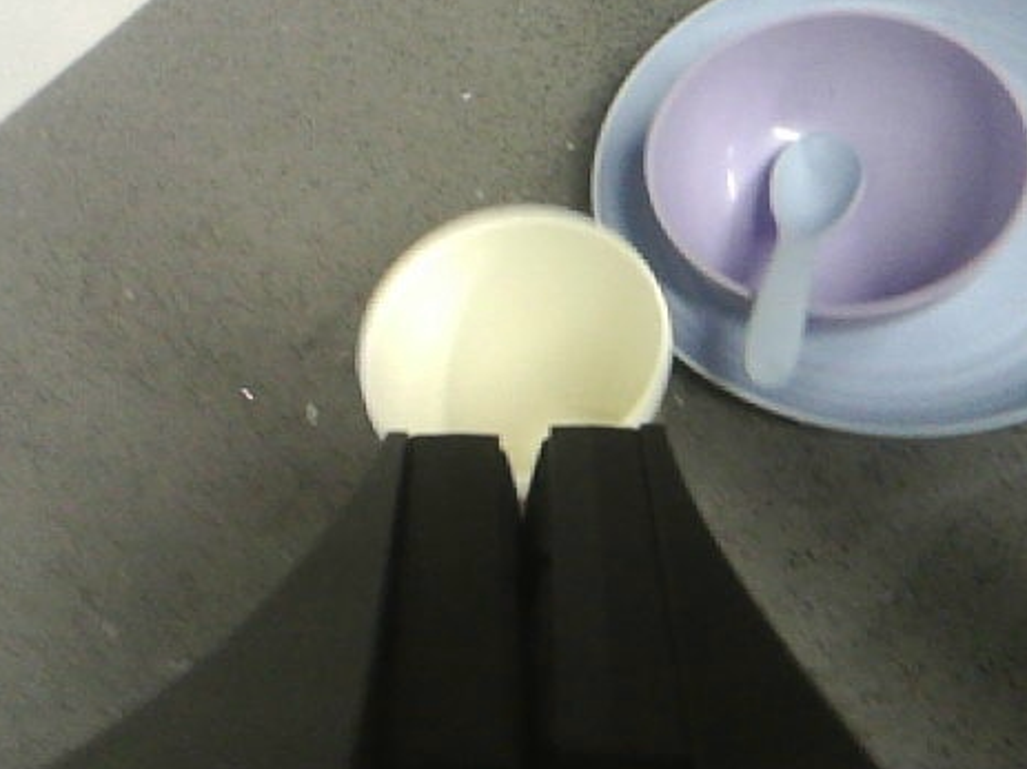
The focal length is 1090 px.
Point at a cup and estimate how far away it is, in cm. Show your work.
Location: (515, 324)
Opposite edges: (371, 422), (644, 266)
Span in the image = √((644 − 371)² + (422 − 266)²) = 314 px
Real span ≈ 9.2 cm
Distance from the camera = focal length × real span / span in the image = 1090 × 9.2 / 314 = 31.9 cm
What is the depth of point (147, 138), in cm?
55.6
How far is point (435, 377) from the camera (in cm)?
34.5
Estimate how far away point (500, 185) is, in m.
0.490
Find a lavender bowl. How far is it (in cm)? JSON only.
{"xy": [934, 125], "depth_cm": 42.8}
